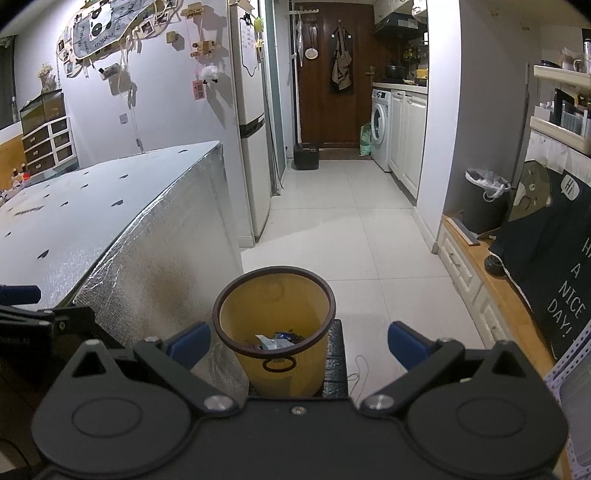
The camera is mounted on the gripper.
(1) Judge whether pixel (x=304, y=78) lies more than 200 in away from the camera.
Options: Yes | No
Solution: No
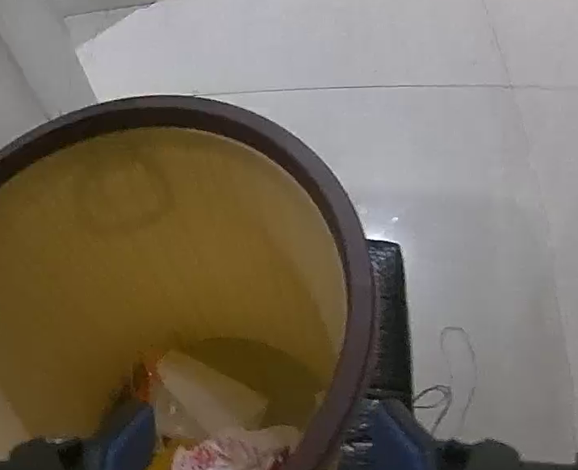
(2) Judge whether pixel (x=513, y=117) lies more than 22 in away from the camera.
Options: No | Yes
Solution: Yes
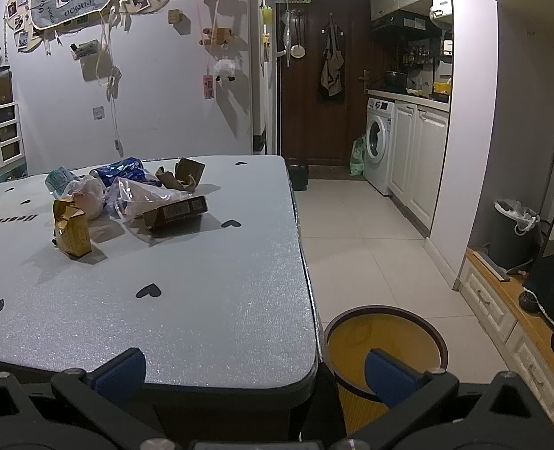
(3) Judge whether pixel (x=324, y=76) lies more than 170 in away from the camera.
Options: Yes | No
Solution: No
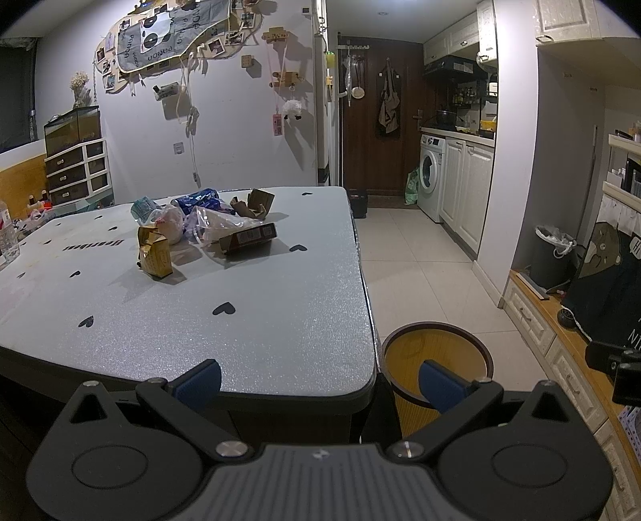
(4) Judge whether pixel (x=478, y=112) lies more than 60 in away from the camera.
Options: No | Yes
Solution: Yes
